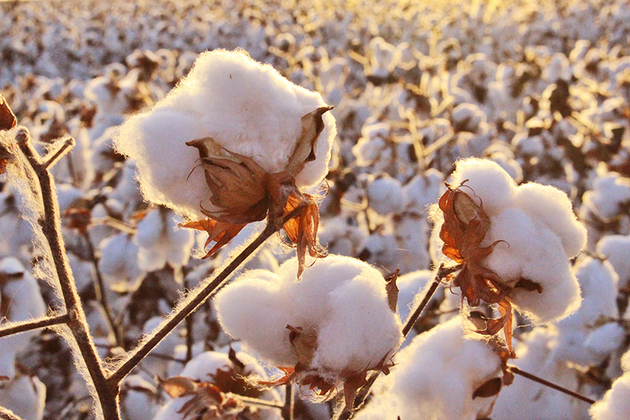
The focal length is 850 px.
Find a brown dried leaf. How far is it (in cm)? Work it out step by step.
Position in the image: (303, 228)
Opposite edges: (298, 191), (301, 276)
Size in pixels = sqrt((301 - 298)**2 + (276 - 191)**2) = 85 px
Real size ~ 3.4 cm
Distance = focal length * real size / size in pixels = 850 * 3.4 / 85 = 34.0 cm
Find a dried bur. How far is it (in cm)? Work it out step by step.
Position in the image: (471, 260)
Opposite edges: (447, 184), (512, 356)
Size in pixels = sqrt((512 - 447)**2 + (356 - 184)**2) = 184 px
Real size ~ 7.9 cm
Distance = focal length * real size / size in pixels = 850 * 7.9 / 184 = 36.5 cm
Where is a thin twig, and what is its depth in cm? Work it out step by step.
Position in the image: (197, 299)
Opposite edges: (110, 380), (301, 206)
Size in pixels = sqrt((301 - 110)**2 + (380 - 206)**2) = 258 px
Real size ~ 10.4 cm
Distance = focal length * real size / size in pixels = 850 * 10.4 / 258 = 34.3 cm
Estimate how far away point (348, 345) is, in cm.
35.2
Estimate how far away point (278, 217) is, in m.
0.335
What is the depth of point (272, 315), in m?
0.370
